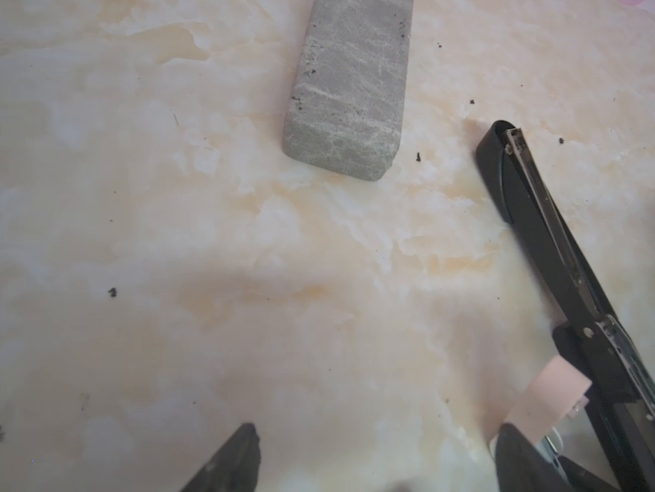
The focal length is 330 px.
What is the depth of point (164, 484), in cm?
13.6
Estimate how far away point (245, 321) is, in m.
0.166
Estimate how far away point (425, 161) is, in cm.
23.7
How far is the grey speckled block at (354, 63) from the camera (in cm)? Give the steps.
Real size ~ 6.4 cm
Edges: (301, 51), (406, 76)
Size in the image = sqrt((406 - 301)**2 + (76 - 51)**2) = 108 px
Distance = focal length * real size / size in the image = 330 * 6.4 / 108 = 19.6 cm
